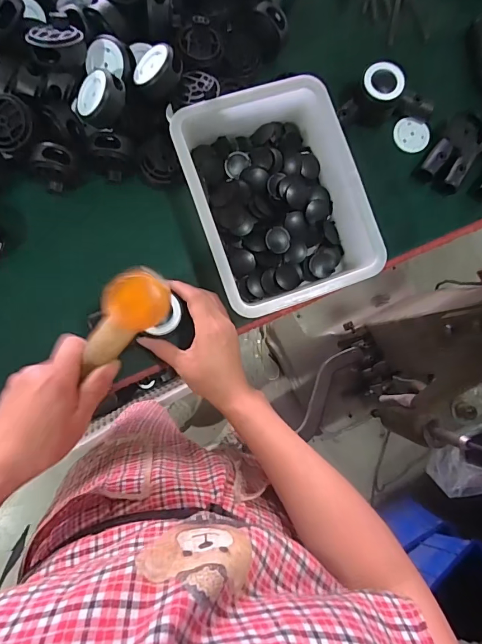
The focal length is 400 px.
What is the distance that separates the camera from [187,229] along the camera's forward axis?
0.475 metres

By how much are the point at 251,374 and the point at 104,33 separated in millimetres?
1040

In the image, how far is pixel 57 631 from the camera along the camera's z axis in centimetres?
17.8

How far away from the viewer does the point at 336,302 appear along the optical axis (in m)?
1.271

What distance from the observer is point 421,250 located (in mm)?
506

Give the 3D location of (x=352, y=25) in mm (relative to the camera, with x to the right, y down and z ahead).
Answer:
(144, -383, 515)

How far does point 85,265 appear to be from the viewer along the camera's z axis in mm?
493

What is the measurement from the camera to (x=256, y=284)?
0.469 meters

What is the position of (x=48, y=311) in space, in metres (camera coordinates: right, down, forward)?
(-0.235, -0.013, 0.486)

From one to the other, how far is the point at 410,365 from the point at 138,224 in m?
0.791

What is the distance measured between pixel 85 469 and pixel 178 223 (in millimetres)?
318

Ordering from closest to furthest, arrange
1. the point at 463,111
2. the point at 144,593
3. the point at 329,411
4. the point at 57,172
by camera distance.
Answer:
1. the point at 144,593
2. the point at 57,172
3. the point at 463,111
4. the point at 329,411

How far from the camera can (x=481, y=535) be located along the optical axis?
1320 mm

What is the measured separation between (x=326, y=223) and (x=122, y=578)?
1.308 feet

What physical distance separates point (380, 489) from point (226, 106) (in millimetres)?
1290

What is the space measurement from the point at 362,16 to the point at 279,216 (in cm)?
29.7

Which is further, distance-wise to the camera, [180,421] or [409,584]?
[180,421]

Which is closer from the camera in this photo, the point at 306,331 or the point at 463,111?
the point at 463,111

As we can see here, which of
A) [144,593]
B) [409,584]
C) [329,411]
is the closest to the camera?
[144,593]

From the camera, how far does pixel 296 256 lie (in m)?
0.493

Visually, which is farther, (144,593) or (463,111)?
(463,111)

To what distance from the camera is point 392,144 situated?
1.660 feet

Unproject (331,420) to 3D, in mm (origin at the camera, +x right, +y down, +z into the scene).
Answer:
(286, 309, 1255)
